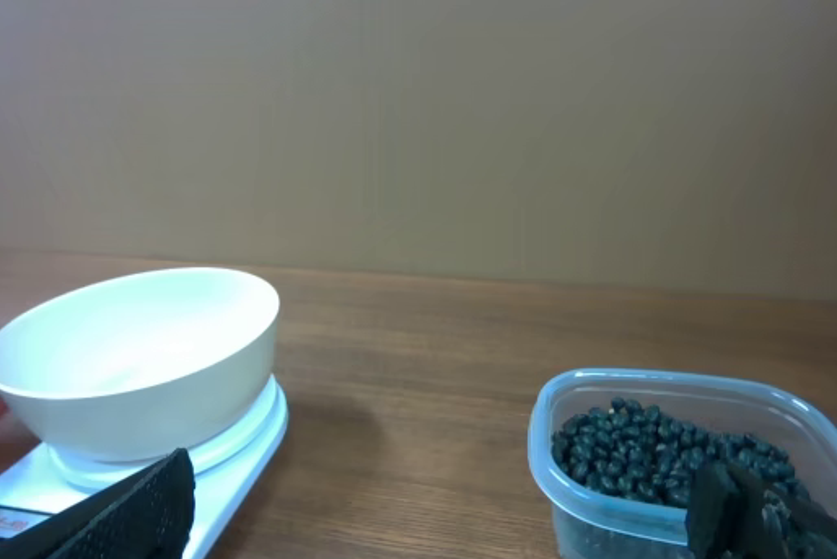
<question>Could you work out how far sideways the hand must move to line up with the white bowl at <127, 367>? Roughly is fine. Use a full sentence.</question>
<answer>The left-right offset of the white bowl at <127, 367> with respect to the end effector is 240 mm left.</answer>
<question>How far from the tips of my gripper is the white scale at <52, 479>? Roughly is fine. Use a full sentence.</question>
<answer>The white scale at <52, 479> is located 337 mm from the end effector's fingertips.</answer>
<question>how far forward must the claw go to be level with the white bowl at <127, 367>
Roughly is fine. Use a full sentence.</question>
<answer>The approach depth from the fingertips to the white bowl at <127, 367> is about 256 mm.</answer>
